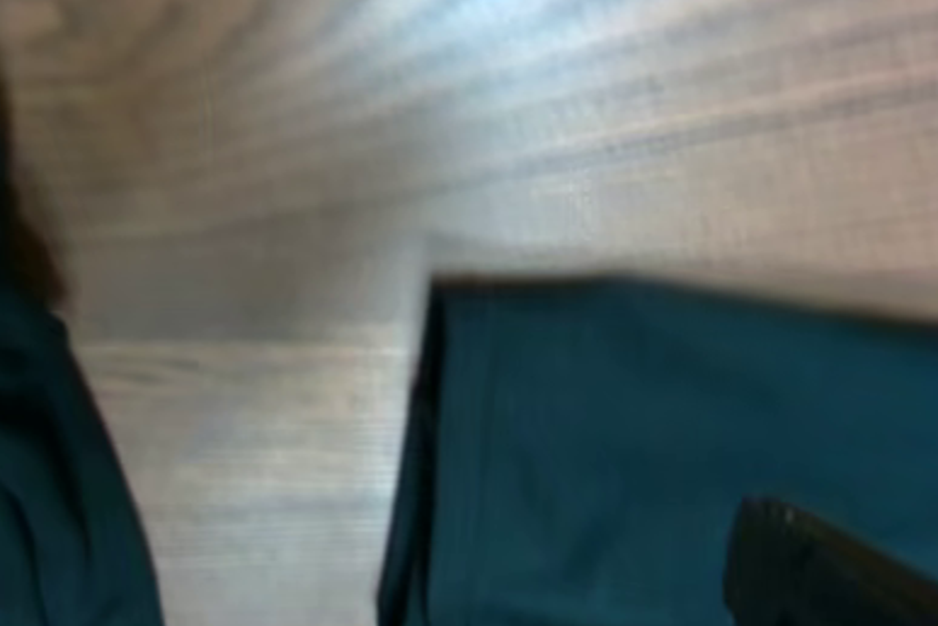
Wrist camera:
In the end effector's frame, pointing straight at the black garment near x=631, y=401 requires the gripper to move down.
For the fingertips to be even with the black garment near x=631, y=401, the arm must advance 7 in.
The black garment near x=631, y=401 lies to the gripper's right.
